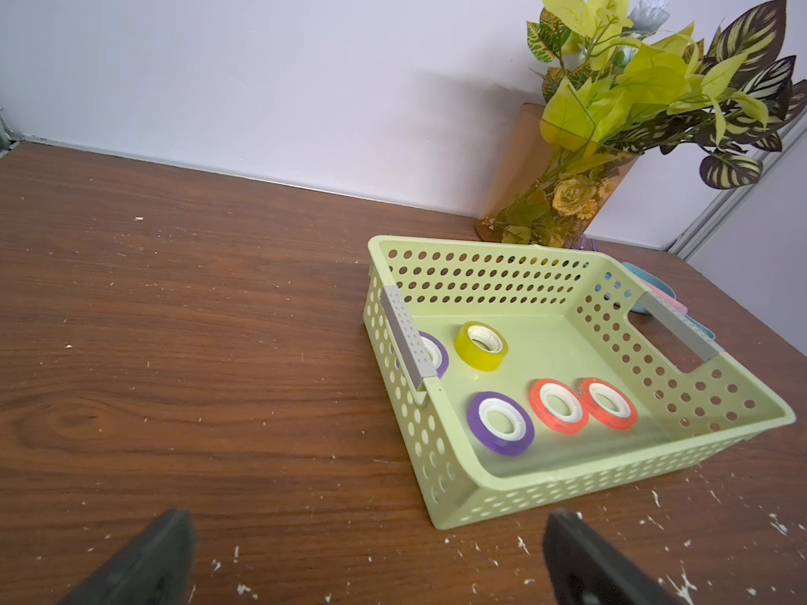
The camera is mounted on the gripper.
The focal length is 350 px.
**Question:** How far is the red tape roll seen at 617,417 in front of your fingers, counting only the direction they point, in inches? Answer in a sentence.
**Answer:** The approach depth from the fingertips to the red tape roll seen at 617,417 is about 7.7 inches.

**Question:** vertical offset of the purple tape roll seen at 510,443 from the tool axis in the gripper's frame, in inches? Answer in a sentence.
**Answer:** The up/down move of the end effector in its own frame that lines it up with the purple tape roll seen at 510,443 is 4.8 inches down.

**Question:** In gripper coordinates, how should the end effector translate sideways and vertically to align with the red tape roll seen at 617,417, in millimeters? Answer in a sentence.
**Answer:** The in-plane displacement from the gripper axis to the red tape roll seen at 617,417 amounts to 235 millimeters to the right and 141 millimeters down.

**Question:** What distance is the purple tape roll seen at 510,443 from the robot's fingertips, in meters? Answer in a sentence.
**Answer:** The gap between the jaw tips and the purple tape roll seen at 510,443 is about 0.219 meters.

